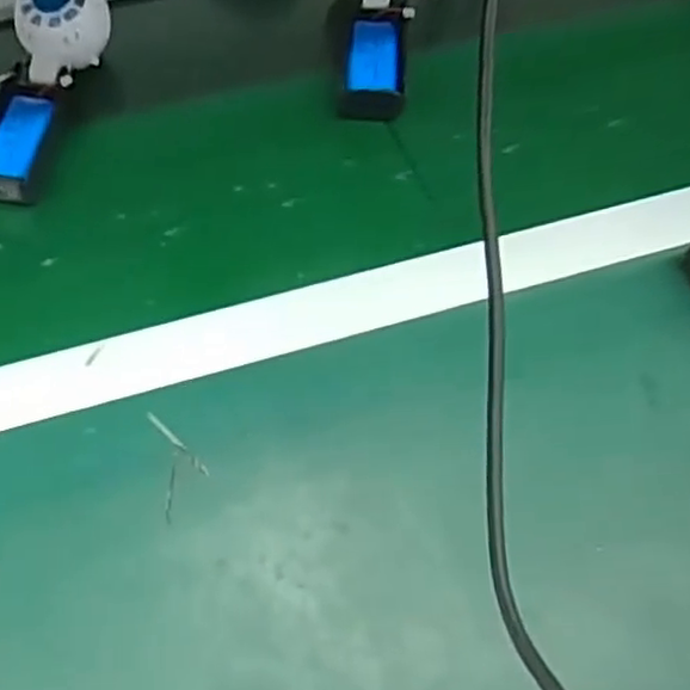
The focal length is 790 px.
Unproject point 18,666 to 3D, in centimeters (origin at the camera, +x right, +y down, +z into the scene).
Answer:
(-15.4, 15.2, 35.4)

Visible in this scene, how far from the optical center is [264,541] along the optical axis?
1.309ft

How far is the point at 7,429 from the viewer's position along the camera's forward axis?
1.311 ft

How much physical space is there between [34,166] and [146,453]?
0.679 feet

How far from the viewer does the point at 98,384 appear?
0.424 meters

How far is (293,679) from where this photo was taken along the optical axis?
37.3cm

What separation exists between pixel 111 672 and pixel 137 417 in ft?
0.429

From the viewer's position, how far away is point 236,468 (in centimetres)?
41.8

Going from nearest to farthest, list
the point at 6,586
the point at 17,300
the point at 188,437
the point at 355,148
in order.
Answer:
the point at 6,586 → the point at 188,437 → the point at 17,300 → the point at 355,148

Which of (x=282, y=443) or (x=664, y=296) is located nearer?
(x=282, y=443)

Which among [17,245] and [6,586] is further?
[17,245]

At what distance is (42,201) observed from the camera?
0.491 metres

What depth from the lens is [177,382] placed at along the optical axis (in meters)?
0.434

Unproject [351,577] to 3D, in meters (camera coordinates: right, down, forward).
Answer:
(0.002, 0.115, 0.394)

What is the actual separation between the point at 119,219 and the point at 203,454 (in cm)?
17.5

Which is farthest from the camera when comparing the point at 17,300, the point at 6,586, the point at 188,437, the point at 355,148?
the point at 355,148

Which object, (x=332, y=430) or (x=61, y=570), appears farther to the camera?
(x=332, y=430)

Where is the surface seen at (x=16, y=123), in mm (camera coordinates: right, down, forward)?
(-215, -144, 498)

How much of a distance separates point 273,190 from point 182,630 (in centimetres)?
28.2

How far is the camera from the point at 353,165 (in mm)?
543

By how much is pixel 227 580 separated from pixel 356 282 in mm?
193

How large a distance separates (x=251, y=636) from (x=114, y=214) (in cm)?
27.6

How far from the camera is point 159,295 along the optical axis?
0.487m
